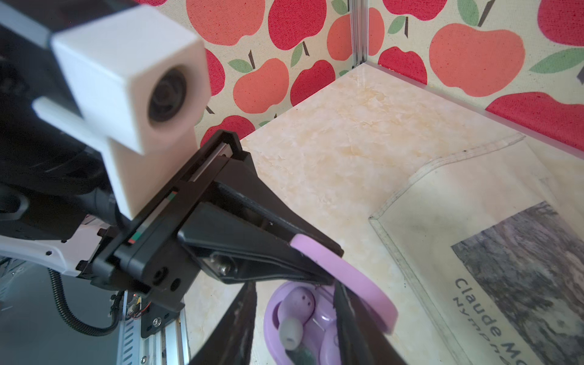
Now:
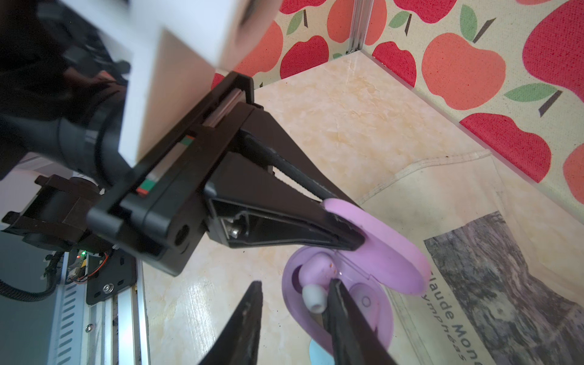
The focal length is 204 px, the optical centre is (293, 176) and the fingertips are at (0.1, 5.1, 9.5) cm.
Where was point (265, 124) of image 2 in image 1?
[237, 172]
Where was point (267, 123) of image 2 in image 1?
[238, 171]
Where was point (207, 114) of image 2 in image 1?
[194, 170]
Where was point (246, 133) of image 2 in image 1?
[218, 184]
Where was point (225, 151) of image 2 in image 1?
[197, 202]
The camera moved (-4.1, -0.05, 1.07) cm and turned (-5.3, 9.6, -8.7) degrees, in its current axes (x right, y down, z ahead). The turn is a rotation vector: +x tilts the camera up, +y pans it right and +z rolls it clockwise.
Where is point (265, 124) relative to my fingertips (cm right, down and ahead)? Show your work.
In image 1: (237, 172)
Lens distortion: small
With the camera's turn undone = (237, 172) rotated by (5.3, -9.6, 8.7) degrees = (200, 140)
Disparity in x = 200 - 265 = -65 px
Pixels from centre = 200 - 293 = -93 px
Depth = (focal length * move right - pixels from centre * move ahead) / disparity = (204 * (-4.1) - (-93) * 1.07) / (-65) = (-836.4 - (-99.51)) / (-65) = -736.89 / (-65) = 11.3 cm
Right of the camera ~ -1.5 cm
Down from the camera ~ -2.7 cm
Offset = (right, down, depth) - fingertips = (-1.5, -2.7, 11.3) - (0.1, 5.1, 9.5) = (-1.6, -7.8, 1.8) cm
Between the fingers? no
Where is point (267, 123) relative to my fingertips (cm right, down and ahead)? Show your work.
In image 1: (238, 171)
Lens distortion: small
With the camera's turn undone = (238, 171) rotated by (5.3, -9.6, 8.7) degrees = (202, 140)
Disparity in x = 202 - 267 = -65 px
Pixels from centre = 202 - 293 = -91 px
Depth = (focal length * move right - pixels from centre * move ahead) / disparity = (204 * (-4.1) - (-91) * 1.07) / (-65) = (-836.4 - (-97.37)) / (-65) = -739.03 / (-65) = 11.4 cm
Right of the camera ~ -1.5 cm
Down from the camera ~ -2.7 cm
Offset = (right, down, depth) - fingertips = (-1.5, -2.7, 11.4) - (0.1, 5.1, 9.5) = (-1.6, -7.8, 1.9) cm
Between the fingers? no
